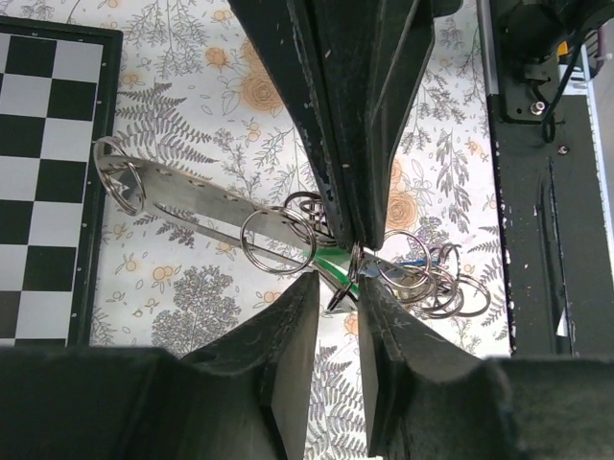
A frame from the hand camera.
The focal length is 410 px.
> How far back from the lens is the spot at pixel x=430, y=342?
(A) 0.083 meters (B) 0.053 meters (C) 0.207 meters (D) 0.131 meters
(A)
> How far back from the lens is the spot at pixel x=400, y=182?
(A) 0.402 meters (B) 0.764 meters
(A)
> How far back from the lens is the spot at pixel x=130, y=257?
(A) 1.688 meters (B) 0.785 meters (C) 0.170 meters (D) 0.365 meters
(D)
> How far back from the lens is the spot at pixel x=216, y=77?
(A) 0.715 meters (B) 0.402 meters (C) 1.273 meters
(B)
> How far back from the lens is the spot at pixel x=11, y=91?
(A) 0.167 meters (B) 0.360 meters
(B)
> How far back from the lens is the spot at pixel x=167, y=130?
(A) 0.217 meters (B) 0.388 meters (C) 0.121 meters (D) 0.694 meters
(B)
